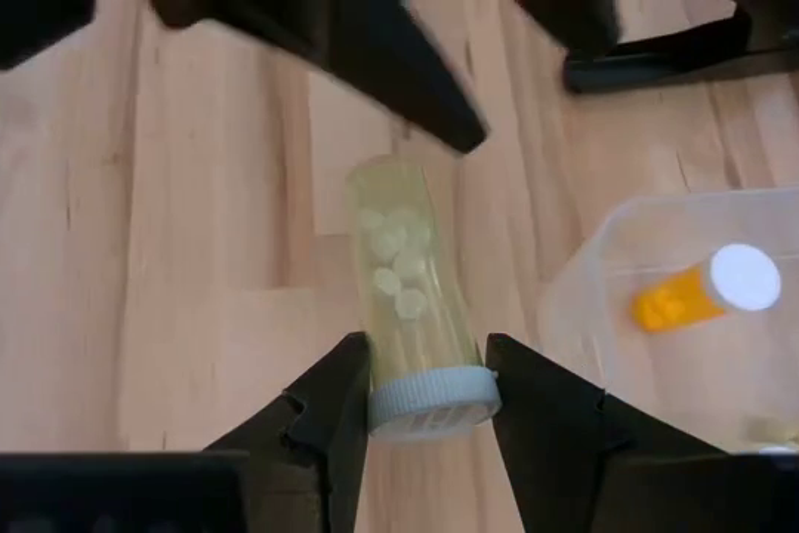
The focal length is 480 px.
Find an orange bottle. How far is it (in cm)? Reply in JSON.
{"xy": [696, 296], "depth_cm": 18.8}
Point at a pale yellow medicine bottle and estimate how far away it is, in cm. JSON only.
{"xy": [410, 302], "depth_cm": 10.1}
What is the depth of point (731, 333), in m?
0.238
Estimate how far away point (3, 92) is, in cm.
25.3
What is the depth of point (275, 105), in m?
0.258
